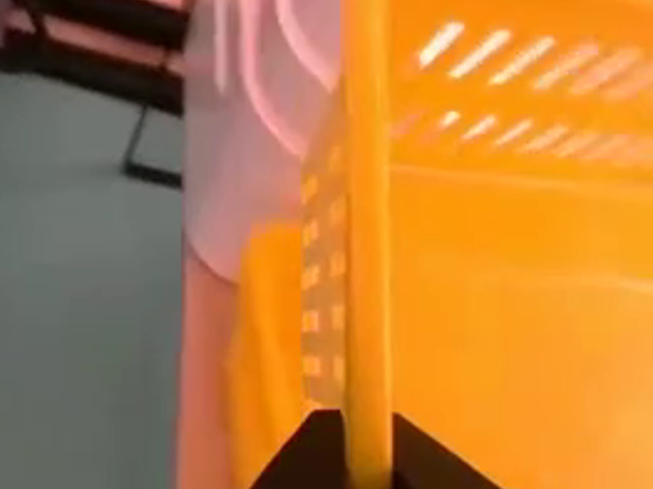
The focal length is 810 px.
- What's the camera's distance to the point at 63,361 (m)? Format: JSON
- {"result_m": 0.391}
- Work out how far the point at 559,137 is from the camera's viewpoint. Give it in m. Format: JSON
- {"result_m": 0.185}
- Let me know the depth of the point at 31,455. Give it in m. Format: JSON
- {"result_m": 0.362}
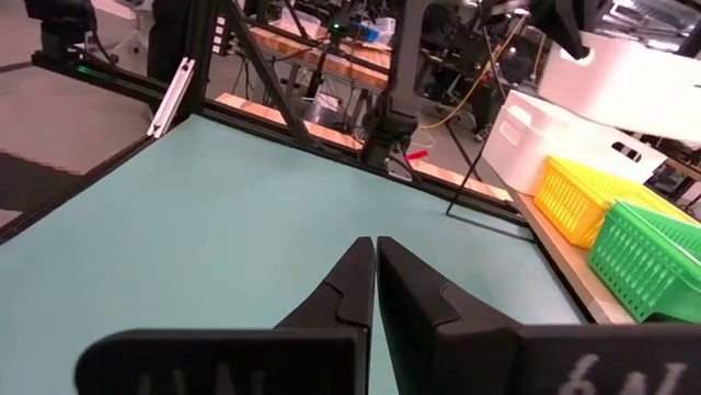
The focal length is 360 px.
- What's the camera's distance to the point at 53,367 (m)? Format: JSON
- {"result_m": 0.260}
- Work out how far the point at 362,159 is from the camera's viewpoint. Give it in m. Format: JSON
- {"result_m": 0.721}
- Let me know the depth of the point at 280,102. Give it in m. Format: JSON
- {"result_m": 0.673}
